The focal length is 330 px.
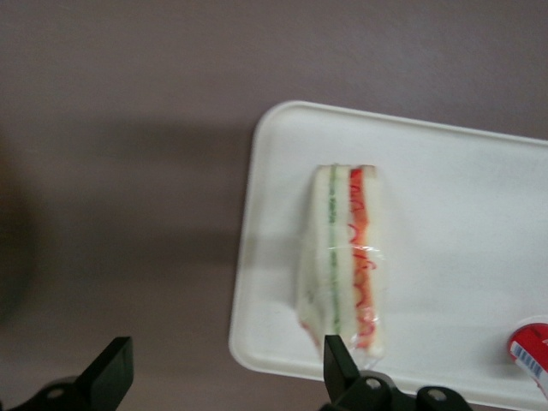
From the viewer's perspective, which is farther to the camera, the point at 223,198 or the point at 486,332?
the point at 486,332

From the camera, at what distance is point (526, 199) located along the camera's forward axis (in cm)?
28.3

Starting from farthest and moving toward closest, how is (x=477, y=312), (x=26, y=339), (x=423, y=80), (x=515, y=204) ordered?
(x=26, y=339)
(x=477, y=312)
(x=515, y=204)
(x=423, y=80)

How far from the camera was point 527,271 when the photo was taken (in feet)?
0.99

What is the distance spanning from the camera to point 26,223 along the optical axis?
1.033 ft

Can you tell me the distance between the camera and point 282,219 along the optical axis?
0.982 ft

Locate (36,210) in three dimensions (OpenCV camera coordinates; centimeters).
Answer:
(-22.6, 0.1, 31.0)

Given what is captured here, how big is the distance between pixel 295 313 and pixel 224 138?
0.18 meters

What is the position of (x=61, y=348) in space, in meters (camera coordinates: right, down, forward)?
(-0.233, 0.150, 0.358)

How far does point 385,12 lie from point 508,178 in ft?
0.56

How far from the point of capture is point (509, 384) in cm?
34.2

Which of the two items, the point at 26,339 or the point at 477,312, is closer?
the point at 477,312

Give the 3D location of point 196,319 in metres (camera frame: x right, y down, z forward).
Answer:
(-0.081, 0.112, 0.338)

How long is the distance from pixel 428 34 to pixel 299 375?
33.6 cm

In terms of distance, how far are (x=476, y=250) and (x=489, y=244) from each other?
0.039ft

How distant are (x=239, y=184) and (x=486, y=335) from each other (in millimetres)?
283

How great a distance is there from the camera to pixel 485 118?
10.45 inches

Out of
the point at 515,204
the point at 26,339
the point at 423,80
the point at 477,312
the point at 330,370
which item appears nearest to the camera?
the point at 330,370

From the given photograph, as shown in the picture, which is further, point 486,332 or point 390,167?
point 486,332

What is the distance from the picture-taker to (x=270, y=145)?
0.916 ft

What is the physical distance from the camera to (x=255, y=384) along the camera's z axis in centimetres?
36.0

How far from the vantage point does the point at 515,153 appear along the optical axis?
27.2 centimetres

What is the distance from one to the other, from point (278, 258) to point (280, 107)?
0.442 feet
